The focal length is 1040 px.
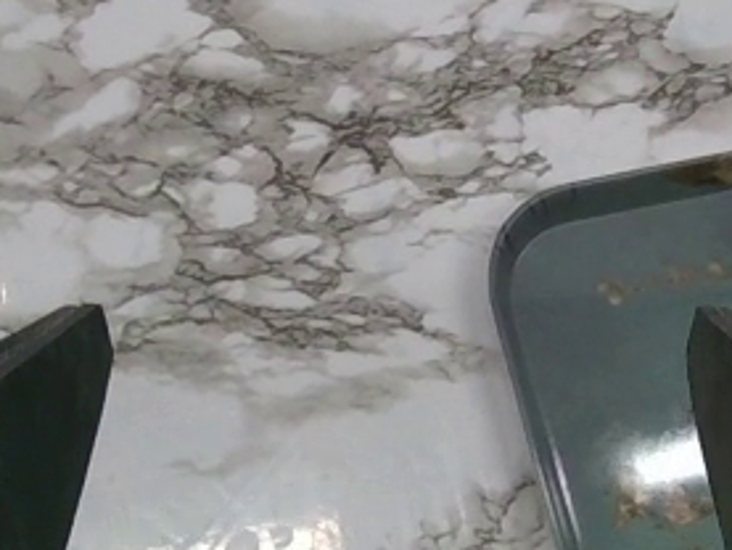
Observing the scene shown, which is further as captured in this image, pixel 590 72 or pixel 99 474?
pixel 590 72

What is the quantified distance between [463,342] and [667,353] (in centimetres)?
8.2

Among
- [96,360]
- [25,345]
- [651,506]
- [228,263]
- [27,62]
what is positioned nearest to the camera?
[25,345]

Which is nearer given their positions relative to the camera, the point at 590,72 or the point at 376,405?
the point at 376,405

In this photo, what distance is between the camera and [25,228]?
0.427 metres

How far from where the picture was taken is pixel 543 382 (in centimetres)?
40.6

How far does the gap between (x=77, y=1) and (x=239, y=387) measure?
194 mm

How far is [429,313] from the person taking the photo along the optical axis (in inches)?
16.49

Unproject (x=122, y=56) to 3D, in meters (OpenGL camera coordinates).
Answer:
(-0.106, 0.096, -0.457)

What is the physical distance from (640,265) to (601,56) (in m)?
0.105

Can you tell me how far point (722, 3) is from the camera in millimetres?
476

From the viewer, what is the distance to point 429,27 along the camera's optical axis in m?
0.467

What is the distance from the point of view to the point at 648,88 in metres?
0.459

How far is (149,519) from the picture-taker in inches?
15.33

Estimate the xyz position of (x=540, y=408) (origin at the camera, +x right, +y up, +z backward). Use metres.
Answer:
(0.068, -0.051, -0.402)

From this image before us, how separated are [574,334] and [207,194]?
16.1 cm

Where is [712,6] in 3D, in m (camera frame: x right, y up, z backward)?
(0.165, 0.128, -0.476)

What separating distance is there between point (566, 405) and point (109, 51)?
24.8 cm

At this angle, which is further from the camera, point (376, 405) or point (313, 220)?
point (313, 220)

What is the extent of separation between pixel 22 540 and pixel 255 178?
0.320m

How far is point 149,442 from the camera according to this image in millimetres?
399

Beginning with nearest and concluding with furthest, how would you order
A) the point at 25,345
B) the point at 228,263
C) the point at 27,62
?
the point at 25,345 → the point at 228,263 → the point at 27,62

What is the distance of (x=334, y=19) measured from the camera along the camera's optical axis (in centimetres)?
46.7
